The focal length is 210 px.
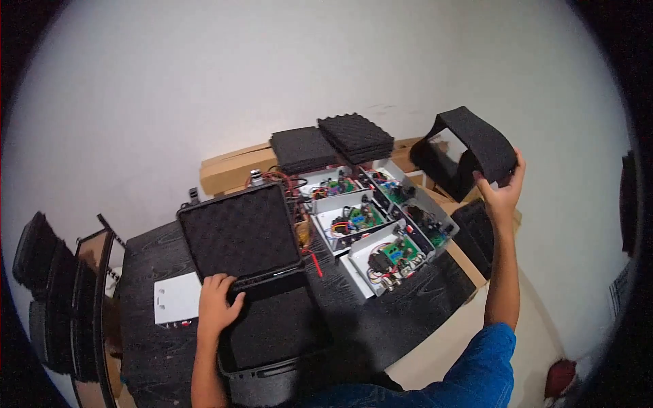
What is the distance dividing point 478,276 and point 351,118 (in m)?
0.791

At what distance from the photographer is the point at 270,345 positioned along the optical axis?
1.427 feet

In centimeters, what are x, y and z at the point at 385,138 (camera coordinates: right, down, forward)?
(25.2, -24.5, 72.9)

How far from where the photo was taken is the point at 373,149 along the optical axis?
2.358 feet

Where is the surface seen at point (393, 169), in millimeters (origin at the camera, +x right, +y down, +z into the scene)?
(297, -132, 776)

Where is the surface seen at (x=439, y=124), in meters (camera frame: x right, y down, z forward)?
(0.239, -0.156, 0.337)

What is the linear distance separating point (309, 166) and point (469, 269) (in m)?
0.688

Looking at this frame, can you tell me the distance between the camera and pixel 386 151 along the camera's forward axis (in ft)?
2.393

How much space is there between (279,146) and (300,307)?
57.0 centimetres

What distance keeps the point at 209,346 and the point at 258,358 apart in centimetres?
13.9

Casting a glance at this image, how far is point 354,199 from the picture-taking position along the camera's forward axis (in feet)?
2.167

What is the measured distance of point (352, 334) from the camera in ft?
1.566

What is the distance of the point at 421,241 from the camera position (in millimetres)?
570

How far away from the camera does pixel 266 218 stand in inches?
18.98

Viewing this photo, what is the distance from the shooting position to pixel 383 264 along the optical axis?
0.524 meters

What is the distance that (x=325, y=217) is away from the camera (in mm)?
635

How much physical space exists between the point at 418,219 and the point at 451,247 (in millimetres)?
176

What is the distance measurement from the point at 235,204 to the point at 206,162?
695 mm
